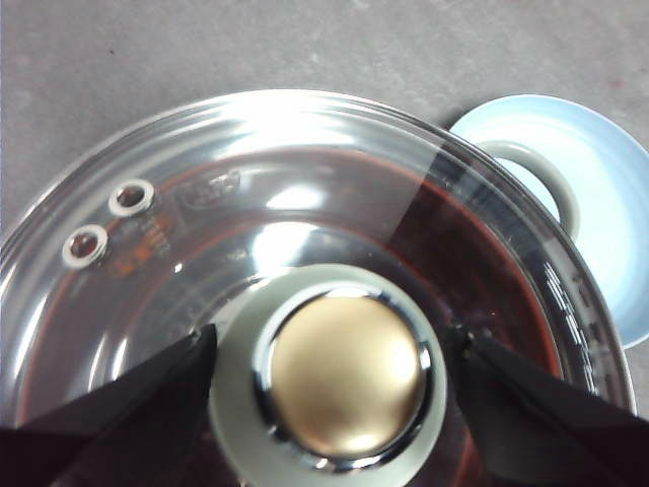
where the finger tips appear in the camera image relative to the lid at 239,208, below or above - below
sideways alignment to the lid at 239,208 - left by 4.4 cm
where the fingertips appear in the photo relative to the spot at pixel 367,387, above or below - above
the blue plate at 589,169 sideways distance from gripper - right by 22.1 cm
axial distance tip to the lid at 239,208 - 9.7 cm
